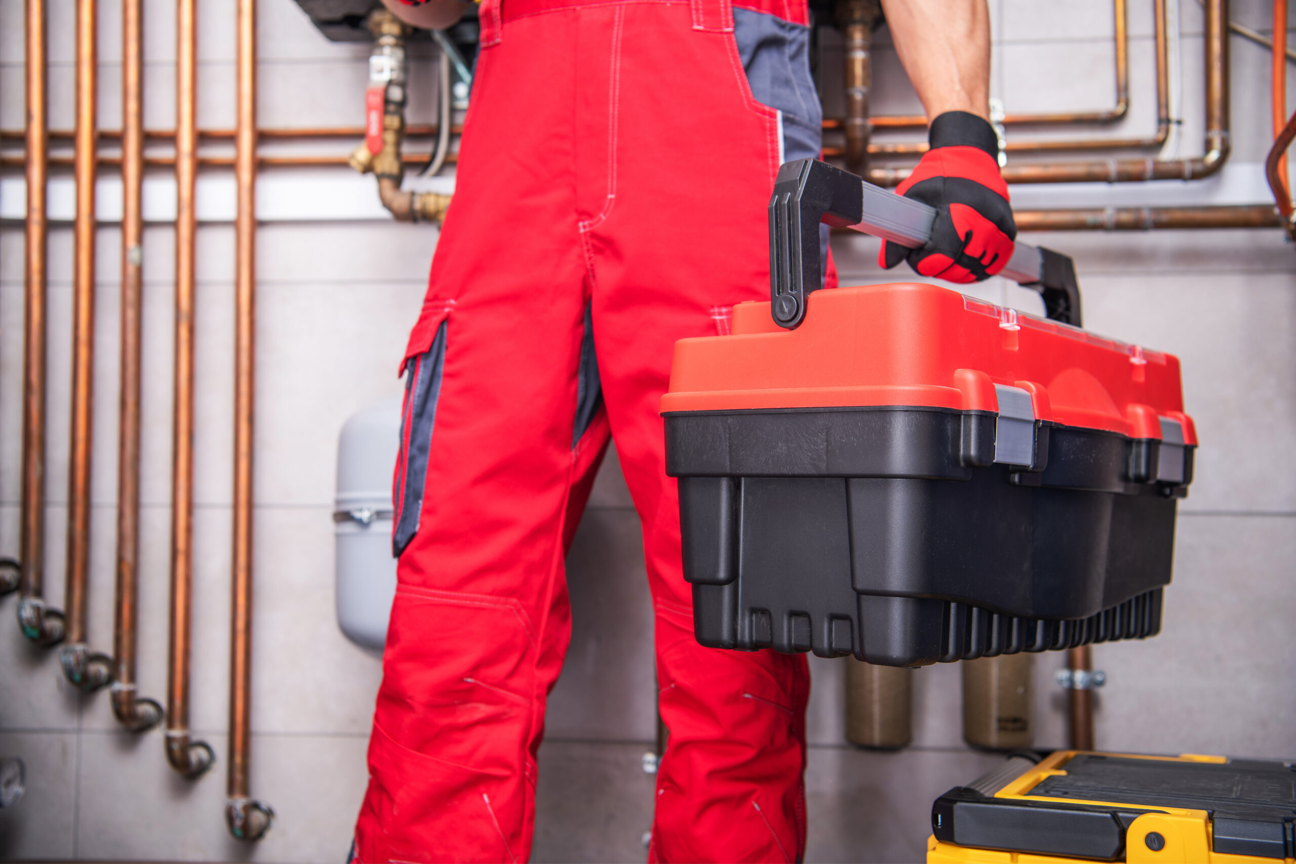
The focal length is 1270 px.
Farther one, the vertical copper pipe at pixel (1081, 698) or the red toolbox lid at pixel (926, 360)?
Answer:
the vertical copper pipe
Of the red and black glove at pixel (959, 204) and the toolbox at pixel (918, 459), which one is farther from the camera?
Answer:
the red and black glove
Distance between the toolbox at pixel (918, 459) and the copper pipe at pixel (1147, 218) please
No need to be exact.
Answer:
99 centimeters
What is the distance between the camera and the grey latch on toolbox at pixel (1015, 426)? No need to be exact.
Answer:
91 centimeters
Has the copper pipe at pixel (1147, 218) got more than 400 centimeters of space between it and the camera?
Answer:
no
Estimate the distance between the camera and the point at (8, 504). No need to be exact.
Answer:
185 centimeters
